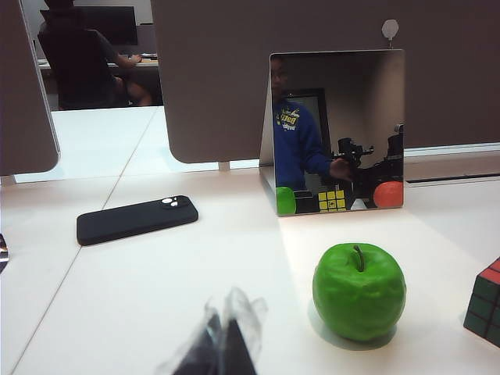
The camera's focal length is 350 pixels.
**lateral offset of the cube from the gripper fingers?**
Right 20.3 centimeters

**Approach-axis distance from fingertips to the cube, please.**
About 15.5 centimeters

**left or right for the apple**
Right

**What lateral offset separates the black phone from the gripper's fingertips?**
Left 16.4 centimeters

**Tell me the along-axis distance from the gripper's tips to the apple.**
About 14.3 centimeters

